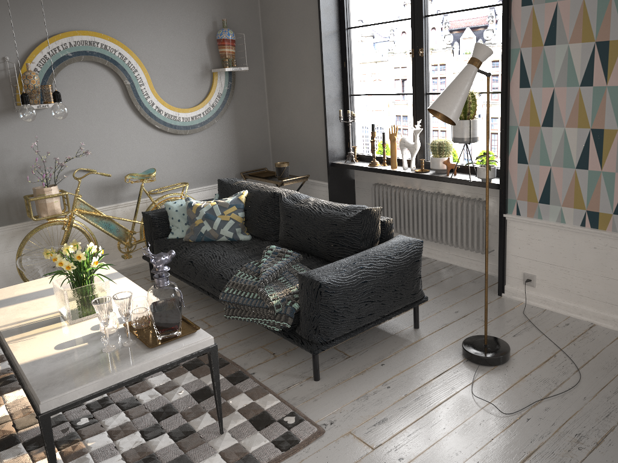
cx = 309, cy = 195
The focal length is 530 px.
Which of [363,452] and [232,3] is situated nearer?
[363,452]

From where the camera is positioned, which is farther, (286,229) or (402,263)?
(286,229)

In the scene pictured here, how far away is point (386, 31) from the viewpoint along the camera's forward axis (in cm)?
4414

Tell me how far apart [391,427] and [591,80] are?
2205mm

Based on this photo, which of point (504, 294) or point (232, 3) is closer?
point (504, 294)

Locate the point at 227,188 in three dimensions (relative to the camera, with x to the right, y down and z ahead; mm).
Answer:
(-665, -50, 4371)

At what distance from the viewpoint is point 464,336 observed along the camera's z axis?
10.6 ft

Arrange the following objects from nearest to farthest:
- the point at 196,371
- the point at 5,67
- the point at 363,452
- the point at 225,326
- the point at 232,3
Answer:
the point at 363,452 → the point at 196,371 → the point at 225,326 → the point at 5,67 → the point at 232,3

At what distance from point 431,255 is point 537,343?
5.11 ft

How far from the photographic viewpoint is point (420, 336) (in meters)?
3.26

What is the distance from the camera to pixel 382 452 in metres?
2.30

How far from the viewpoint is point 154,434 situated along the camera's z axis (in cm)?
249

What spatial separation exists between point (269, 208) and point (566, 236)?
6.56 feet

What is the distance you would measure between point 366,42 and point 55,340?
152 ft

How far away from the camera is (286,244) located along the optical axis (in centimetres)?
376

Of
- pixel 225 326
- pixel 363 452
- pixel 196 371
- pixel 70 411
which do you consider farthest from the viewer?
pixel 225 326

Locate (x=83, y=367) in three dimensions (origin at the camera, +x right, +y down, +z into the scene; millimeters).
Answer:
(-909, 696, 2153)

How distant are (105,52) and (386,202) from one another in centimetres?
272

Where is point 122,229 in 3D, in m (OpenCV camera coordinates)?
(-1.61, 0.30, 4.60)

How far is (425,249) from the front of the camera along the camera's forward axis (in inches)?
182

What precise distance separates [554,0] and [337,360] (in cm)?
245

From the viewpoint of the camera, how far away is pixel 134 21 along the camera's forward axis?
463 centimetres

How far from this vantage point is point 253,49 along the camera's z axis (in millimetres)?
5412
